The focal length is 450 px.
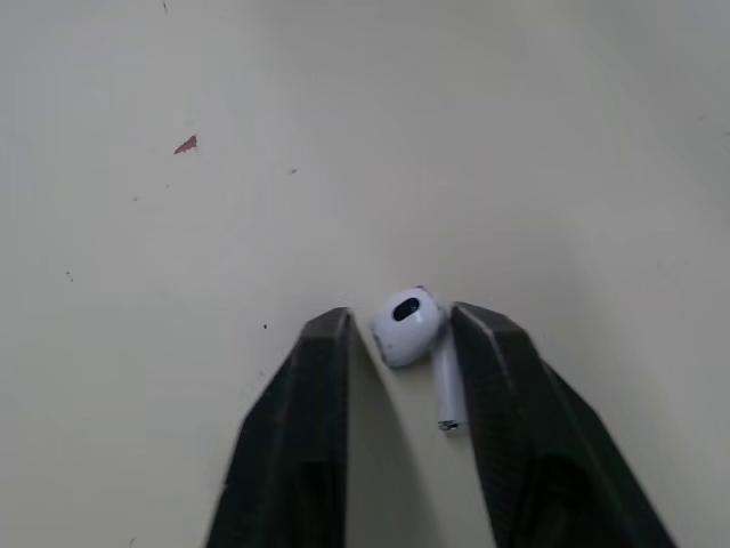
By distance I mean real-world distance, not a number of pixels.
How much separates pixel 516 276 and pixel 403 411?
0.04m

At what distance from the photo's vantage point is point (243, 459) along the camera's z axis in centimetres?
6.2

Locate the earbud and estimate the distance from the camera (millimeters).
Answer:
[410, 325], 96 millimeters

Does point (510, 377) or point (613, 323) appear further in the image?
point (613, 323)

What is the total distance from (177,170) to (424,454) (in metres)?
0.09

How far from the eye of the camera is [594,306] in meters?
0.10

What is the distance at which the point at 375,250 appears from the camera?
106 millimetres

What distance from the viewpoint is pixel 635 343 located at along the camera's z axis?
10.3cm

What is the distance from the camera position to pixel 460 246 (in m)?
0.11

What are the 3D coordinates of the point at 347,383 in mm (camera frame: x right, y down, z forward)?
(-4, 19, 79)

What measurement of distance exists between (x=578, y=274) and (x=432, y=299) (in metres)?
0.04

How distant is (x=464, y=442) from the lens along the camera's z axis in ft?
0.31

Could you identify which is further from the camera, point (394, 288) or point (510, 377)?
point (394, 288)

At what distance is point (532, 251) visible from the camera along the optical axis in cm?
10.7

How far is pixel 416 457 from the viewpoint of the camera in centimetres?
9.4

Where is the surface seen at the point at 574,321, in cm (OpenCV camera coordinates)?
(4.8, 1.0, 10.3)

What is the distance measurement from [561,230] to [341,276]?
0.06 meters

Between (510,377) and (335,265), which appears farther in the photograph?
(335,265)
